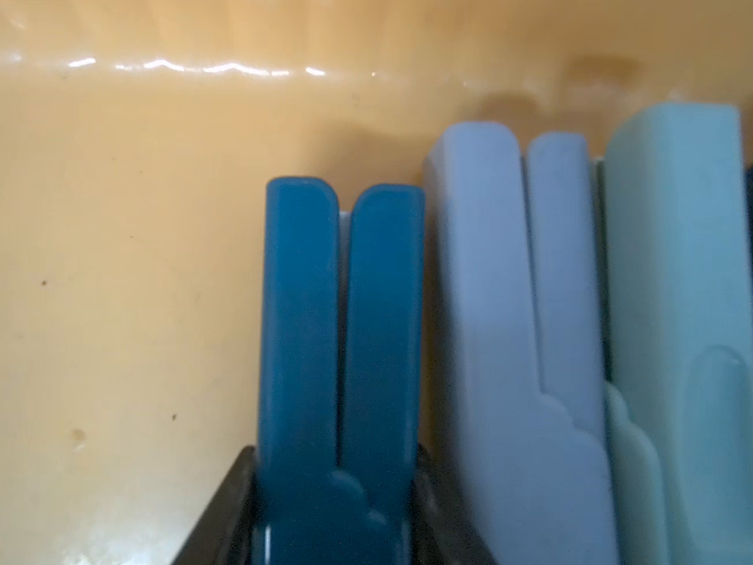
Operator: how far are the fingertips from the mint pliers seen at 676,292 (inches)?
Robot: It measures 3.2 in.
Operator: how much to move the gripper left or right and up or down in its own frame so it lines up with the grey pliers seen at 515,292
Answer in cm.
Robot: It's 3.7 cm right and 4.3 cm up in the gripper's frame.
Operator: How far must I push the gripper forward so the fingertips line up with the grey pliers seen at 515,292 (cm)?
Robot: Approximately 0.7 cm.
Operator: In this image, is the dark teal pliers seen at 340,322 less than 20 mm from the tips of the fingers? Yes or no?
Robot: no
